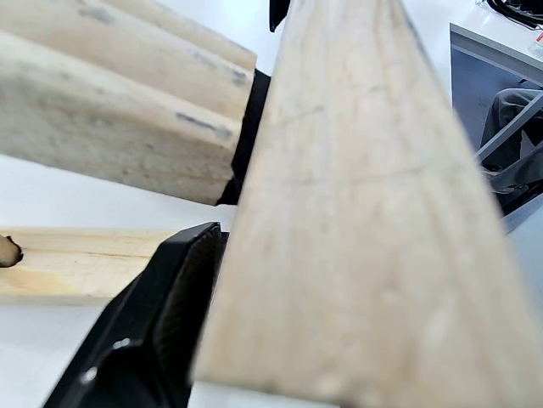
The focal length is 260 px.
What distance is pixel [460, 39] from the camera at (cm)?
~60.9 cm
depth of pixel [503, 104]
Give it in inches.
~37.8 in
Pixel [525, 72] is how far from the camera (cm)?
~60.1 cm
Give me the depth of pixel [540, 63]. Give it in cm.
~56.3 cm
